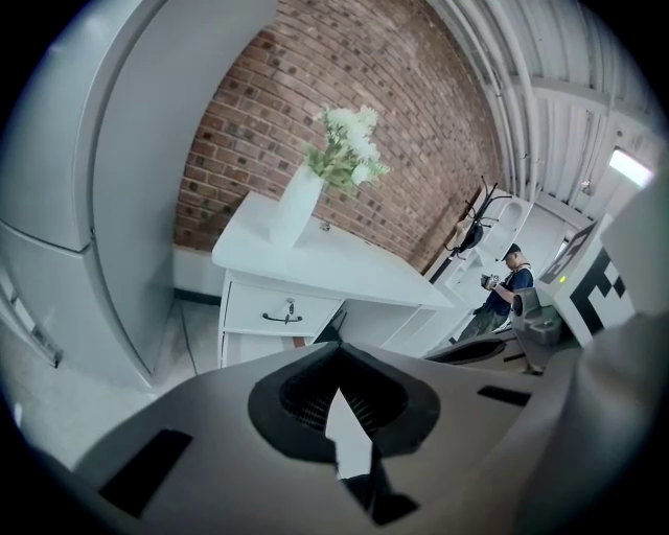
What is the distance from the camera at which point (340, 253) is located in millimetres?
554

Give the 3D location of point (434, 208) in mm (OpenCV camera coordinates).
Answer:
(811, -477, 1205)

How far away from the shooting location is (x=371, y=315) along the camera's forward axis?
95.6 centimetres

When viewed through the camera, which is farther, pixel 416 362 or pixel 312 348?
pixel 312 348

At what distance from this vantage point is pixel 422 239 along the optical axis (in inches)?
54.37

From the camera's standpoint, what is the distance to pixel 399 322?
79.8cm

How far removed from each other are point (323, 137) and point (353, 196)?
1.161 feet

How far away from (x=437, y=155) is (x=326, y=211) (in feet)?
3.014

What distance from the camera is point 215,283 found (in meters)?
0.774

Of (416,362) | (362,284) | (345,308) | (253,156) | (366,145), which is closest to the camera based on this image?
(416,362)

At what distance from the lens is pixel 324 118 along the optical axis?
0.844 feet

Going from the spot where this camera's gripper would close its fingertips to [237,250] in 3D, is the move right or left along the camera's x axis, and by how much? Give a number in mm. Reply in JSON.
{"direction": "left", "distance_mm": 187}

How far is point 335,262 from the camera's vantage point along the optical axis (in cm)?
46.1

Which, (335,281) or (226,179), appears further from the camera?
(226,179)

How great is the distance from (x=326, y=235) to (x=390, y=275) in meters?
0.328

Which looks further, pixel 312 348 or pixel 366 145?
pixel 366 145

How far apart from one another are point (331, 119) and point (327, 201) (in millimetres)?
581

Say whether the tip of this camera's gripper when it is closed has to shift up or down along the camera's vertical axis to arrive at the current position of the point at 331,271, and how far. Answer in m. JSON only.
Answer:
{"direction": "up", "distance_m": 0.036}

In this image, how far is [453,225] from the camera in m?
1.478

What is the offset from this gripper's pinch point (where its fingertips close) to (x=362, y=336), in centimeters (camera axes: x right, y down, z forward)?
(13.9, 41.6, 85.7)

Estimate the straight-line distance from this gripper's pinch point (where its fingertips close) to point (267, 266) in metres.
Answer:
0.210

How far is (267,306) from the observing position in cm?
36.3

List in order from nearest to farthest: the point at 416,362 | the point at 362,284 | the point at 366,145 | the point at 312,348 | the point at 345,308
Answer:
1. the point at 416,362
2. the point at 312,348
3. the point at 366,145
4. the point at 362,284
5. the point at 345,308

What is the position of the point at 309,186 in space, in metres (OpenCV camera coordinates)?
(-0.056, -0.148, 0.283)

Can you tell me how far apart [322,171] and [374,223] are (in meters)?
0.821

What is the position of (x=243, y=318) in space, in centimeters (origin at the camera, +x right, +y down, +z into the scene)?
(-24.3, 13.7, 35.6)

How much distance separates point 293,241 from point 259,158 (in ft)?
1.687
